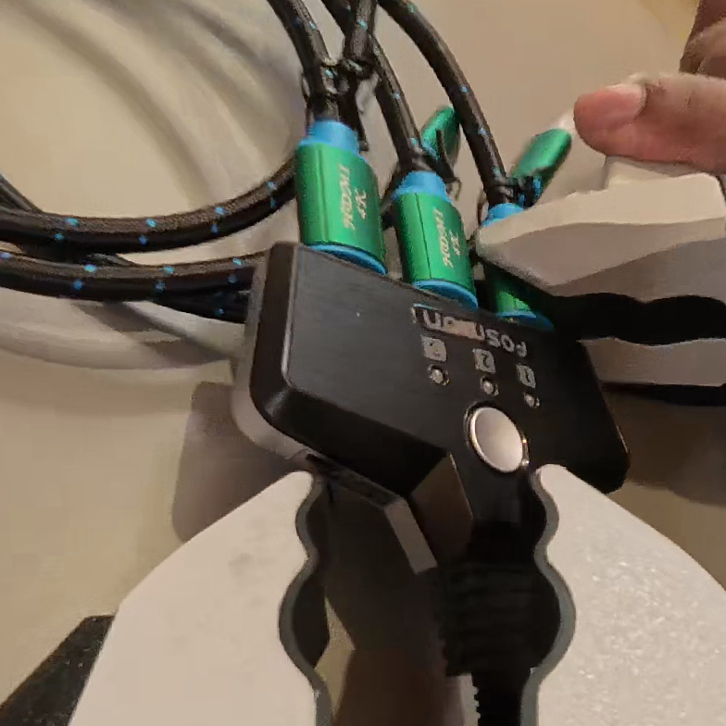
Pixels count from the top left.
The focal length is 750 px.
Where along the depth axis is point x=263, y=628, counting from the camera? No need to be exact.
3 in
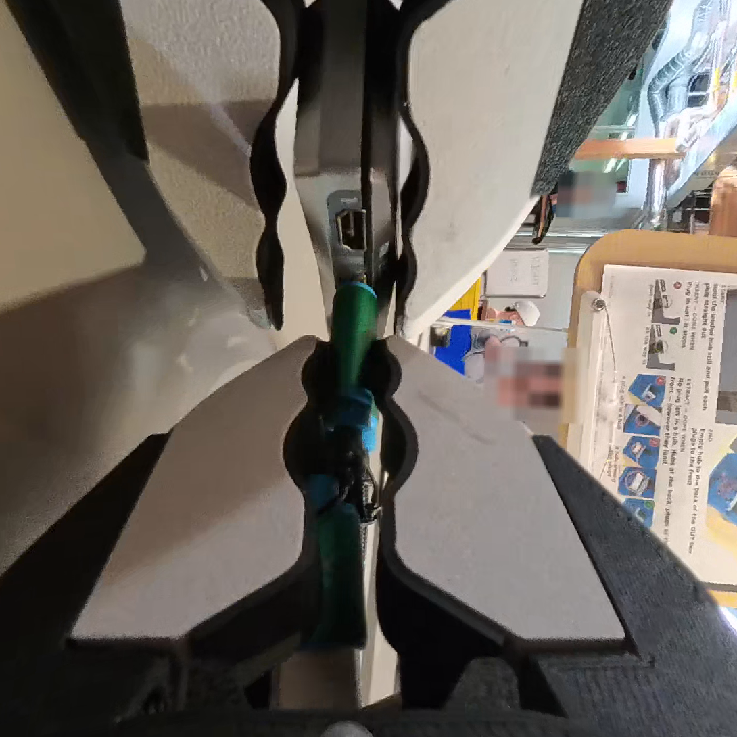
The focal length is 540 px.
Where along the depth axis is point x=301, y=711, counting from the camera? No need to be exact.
2 in
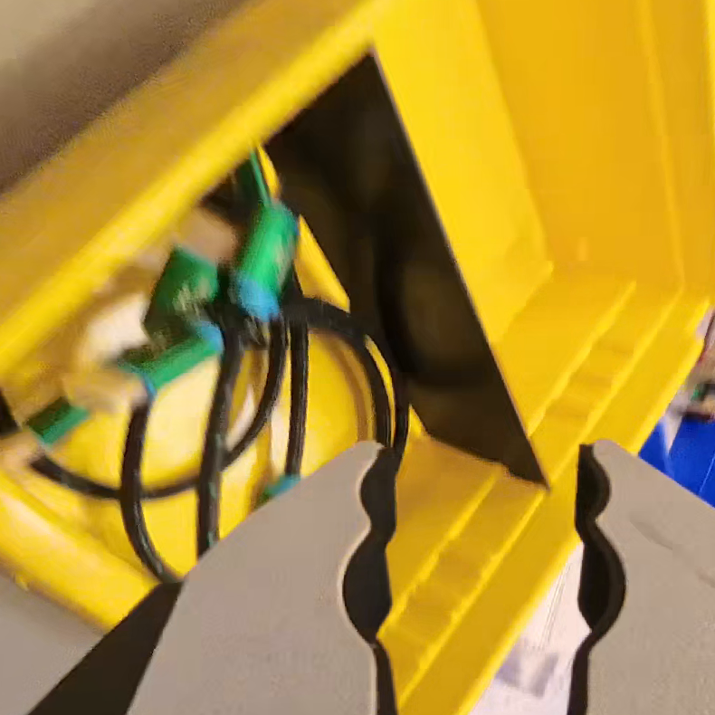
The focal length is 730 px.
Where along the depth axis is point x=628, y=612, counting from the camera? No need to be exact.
3 in
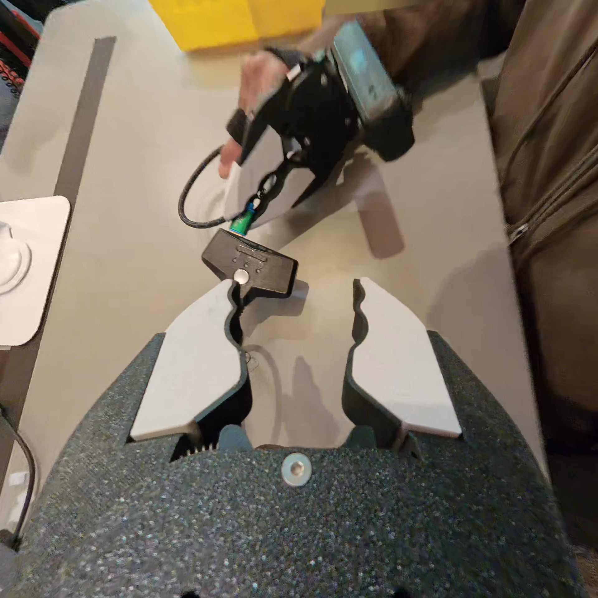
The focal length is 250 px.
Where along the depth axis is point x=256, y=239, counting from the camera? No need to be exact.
12 in
